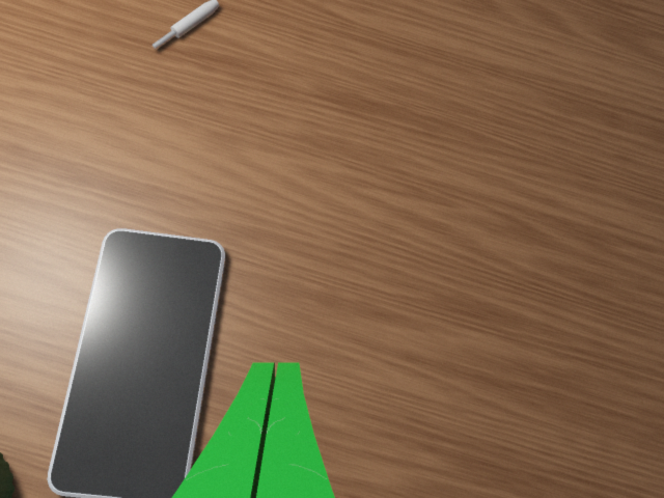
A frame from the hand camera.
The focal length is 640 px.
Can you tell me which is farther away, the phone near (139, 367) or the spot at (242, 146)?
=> spot at (242, 146)
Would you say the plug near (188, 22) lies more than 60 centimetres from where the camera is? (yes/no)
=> no
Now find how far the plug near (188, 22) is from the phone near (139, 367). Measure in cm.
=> 22.6
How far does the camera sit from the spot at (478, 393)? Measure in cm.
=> 36.9
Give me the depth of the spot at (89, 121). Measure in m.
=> 0.400
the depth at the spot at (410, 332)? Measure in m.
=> 0.377
